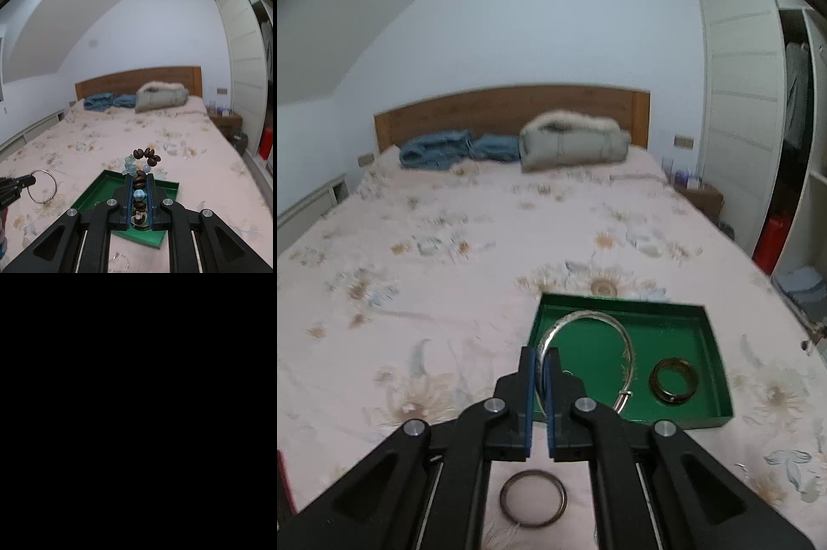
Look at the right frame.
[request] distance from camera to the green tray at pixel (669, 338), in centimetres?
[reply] about 39.9 centimetres
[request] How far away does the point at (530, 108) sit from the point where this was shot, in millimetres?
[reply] about 1376 millimetres
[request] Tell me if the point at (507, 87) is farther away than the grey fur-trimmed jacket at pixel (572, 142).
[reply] yes
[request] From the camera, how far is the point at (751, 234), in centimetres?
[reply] about 119.0 centimetres
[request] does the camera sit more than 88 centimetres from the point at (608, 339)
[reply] no
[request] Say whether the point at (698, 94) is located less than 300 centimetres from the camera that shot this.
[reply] yes
